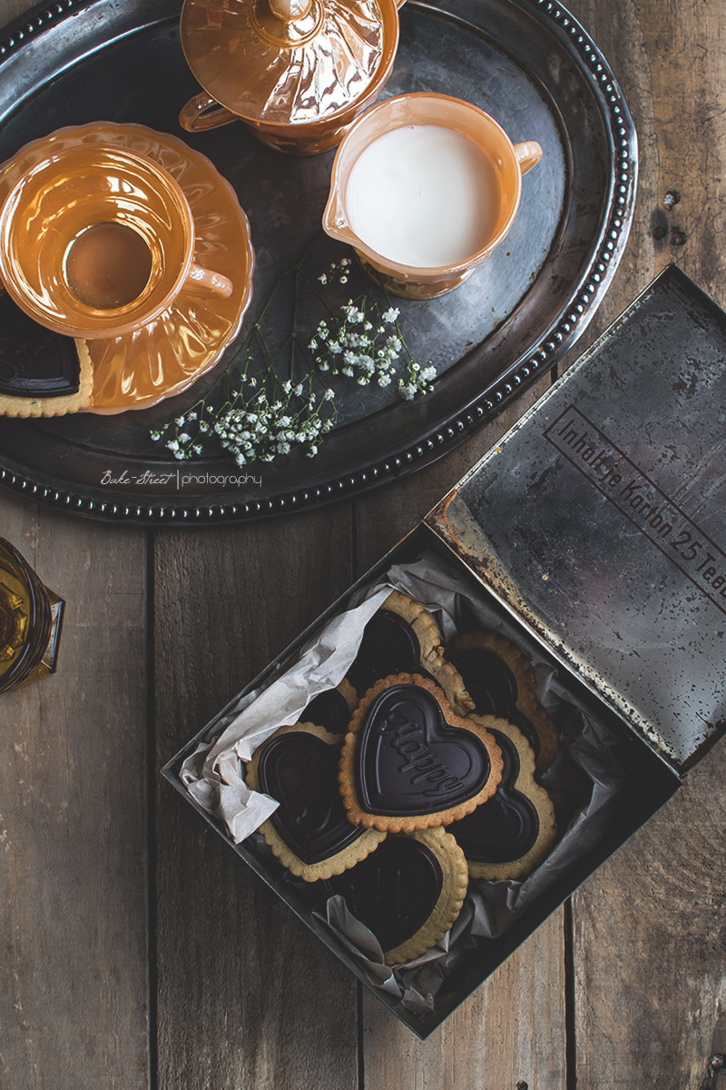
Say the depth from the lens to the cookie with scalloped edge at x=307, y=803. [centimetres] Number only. 48.5
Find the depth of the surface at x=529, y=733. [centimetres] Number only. 51.1
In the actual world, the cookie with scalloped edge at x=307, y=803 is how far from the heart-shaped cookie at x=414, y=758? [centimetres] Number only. 5.1
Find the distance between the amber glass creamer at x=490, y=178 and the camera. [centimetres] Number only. 49.7
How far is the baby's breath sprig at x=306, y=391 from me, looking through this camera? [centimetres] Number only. 53.0
